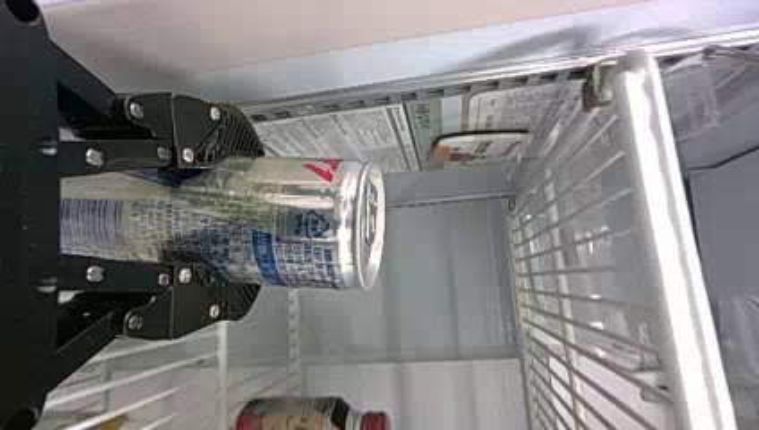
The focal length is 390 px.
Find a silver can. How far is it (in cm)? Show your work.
Position in the image: (278, 219)
Endpoints: (220, 271), (225, 162)
Apparent span = √((225 - 220)² + (271 - 162)²) = 109 px
Physical span ≈ 4.0 cm
Depth = focal length × physical span / apparent span = 390 × 4.0 / 109 = 14.3 cm
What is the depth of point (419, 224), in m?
0.493
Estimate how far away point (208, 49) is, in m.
0.160
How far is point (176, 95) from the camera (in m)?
0.124
